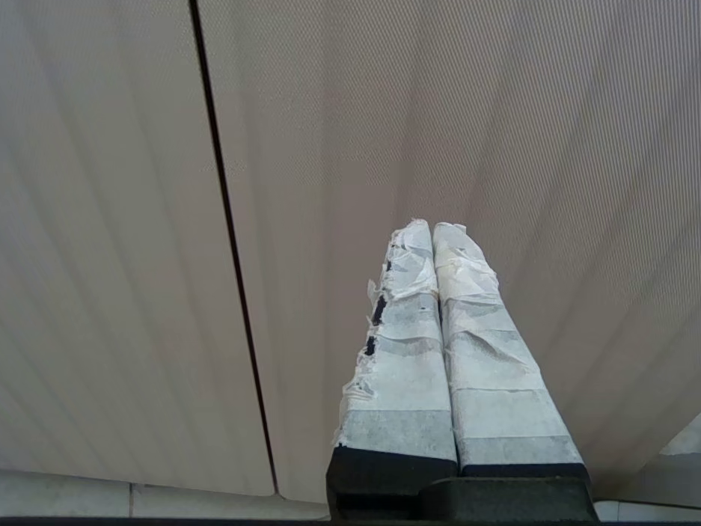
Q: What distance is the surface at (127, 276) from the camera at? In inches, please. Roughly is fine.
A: The surface at (127, 276) is at a depth of 15 in.
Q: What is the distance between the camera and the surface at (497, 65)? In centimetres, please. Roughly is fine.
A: Looking through the camera, the surface at (497, 65) is about 23 cm away.
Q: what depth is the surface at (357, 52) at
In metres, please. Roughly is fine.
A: The distance from the camera to the surface at (357, 52) is 0.24 m.
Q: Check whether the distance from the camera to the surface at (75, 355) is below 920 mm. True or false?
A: true
